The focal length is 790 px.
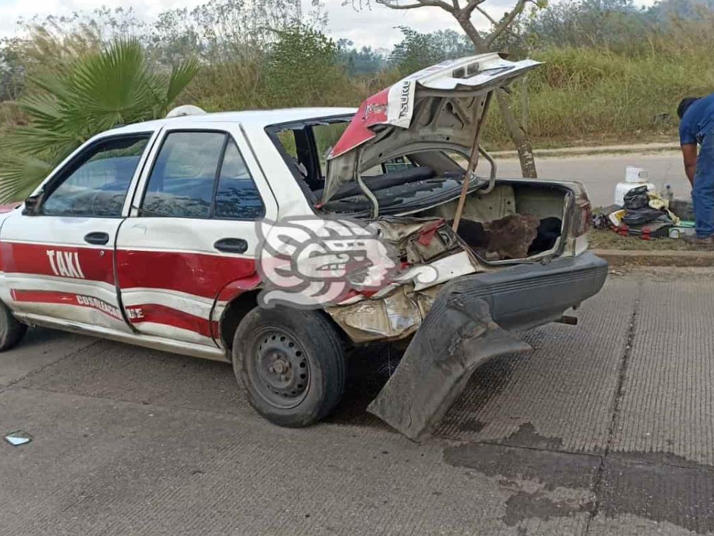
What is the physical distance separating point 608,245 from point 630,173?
906mm

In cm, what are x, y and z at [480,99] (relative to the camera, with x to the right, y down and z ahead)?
(72, -97, 454)

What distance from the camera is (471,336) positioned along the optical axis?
356 centimetres

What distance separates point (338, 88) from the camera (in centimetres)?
1859

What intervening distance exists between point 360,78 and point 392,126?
1655 cm

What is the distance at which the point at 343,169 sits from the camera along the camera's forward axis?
13.3 ft

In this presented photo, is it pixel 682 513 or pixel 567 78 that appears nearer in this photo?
pixel 682 513

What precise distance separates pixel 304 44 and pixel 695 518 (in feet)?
52.3

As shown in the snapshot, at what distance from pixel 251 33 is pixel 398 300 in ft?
57.5

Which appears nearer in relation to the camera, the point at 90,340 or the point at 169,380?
the point at 169,380

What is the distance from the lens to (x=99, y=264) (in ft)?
15.6

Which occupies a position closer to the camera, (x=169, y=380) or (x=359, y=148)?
(x=359, y=148)

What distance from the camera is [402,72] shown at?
758 inches

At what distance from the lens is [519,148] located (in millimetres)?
8280

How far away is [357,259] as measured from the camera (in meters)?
3.82

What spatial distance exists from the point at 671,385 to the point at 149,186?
126 inches

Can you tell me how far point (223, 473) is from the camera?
377cm

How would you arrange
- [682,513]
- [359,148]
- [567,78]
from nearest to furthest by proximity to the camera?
[682,513] < [359,148] < [567,78]

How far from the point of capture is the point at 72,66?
310 inches

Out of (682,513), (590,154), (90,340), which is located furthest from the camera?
(590,154)

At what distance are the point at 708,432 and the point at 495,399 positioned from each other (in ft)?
3.59

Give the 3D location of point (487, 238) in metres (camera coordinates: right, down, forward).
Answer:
(0.82, -0.19, 4.94)

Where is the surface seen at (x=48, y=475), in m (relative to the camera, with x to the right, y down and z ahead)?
(-1.52, 1.02, 3.86)
